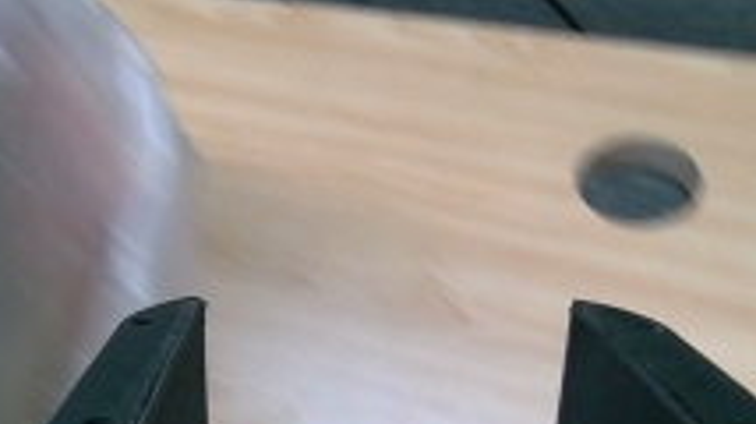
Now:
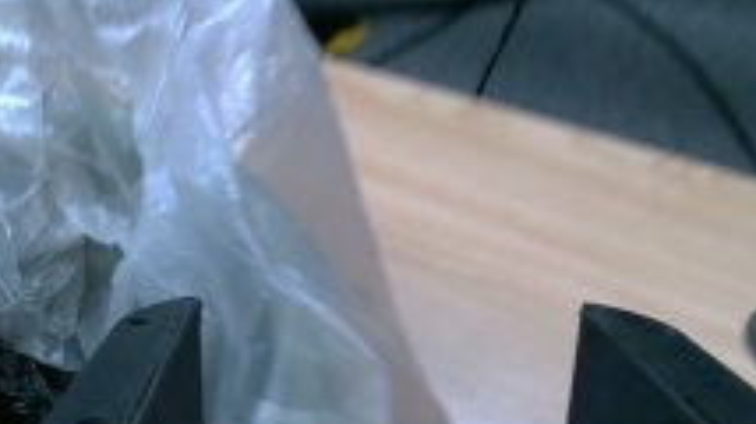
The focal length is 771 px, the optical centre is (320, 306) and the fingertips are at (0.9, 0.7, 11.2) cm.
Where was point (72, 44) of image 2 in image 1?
out of view
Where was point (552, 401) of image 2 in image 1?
[395, 279]
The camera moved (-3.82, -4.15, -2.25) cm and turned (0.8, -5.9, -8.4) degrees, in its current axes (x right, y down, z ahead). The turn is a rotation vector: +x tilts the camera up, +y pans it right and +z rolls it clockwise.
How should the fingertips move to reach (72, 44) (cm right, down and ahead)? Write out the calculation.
In image 1: out of view, so can't triangulate
Depth by eye ≈ 17.6 cm
Right of the camera = (x - centre x) · depth / focal length = (72 - 320) · 17.6 / 771 = -5.7 cm
Down from the camera = (y - centre y) · depth / focal length = (44 - 306) · 17.6 / 771 = -6.0 cm
Offset = (right, down, depth) - fingertips = (-5.7, -6.0, 17.6) - (0.9, 0.7, 11.2) = (-6.6, -6.7, 6.4) cm
If I closed now, would that point be between the fingertips? no
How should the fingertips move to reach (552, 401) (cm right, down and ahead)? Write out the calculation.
In image 1: (395, 279)
Lens distortion: small
Without the rotation = (395, 279) rotated by (-0.8, 5.9, 8.4) degrees = (478, 307)
Parallax in y = 307 - 401 = -94 px
Pixels from centre = 307 - 306 = 1 px
Depth = (focal length · move down - pixels from centre · move ahead) / parallax = (771 · (-4.15) - 1 · (-2.25)) / (-94) = (-3199.65 - (-2.25)) / (-94) = -3197.4 / (-94) = 34.0 cm
Right of the camera = (x - centre x) · depth / focal length = (552 - 320) · 34.0 / 771 = 10.2 cm
Down from the camera = (y - centre y) · depth / focal length = (401 - 306) · 34.0 / 771 = 4.2 cm
Offset = (right, down, depth) - fingertips = (10.2, 4.2, 34.0) - (0.9, 0.7, 11.2) = (9.3, 3.5, 22.8) cm
If I closed now, would that point be between the fingertips? no
